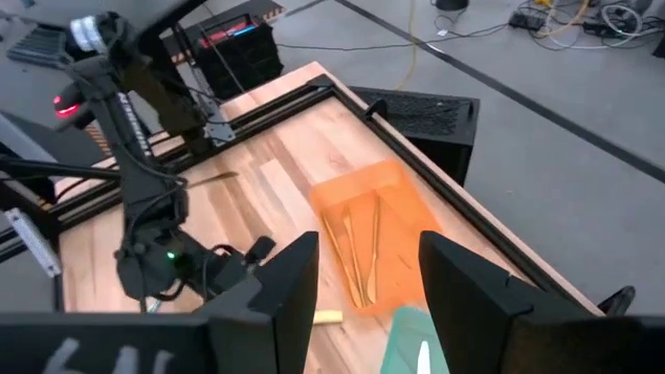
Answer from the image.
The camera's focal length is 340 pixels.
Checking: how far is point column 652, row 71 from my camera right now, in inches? 78.7 in.
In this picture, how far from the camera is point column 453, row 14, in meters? 2.731 m.
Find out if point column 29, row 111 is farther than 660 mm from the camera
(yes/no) Yes.
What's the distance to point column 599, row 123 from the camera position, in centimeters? 180.5 cm.
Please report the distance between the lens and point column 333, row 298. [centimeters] 58.3 cm.
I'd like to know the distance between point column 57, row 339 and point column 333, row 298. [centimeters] 57.5 cm.
